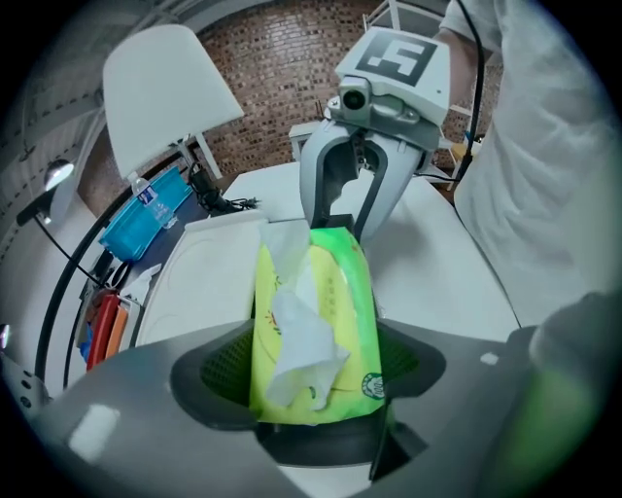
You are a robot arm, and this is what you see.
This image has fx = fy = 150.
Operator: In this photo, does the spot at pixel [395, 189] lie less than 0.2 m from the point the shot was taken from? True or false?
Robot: true
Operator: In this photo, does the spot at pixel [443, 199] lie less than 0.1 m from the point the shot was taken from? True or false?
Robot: false
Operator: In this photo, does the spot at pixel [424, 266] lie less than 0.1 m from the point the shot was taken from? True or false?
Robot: false
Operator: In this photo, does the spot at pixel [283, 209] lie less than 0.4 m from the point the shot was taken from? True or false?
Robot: true
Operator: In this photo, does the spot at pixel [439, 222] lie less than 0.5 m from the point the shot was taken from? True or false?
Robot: true
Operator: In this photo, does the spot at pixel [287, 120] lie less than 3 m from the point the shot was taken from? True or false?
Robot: true
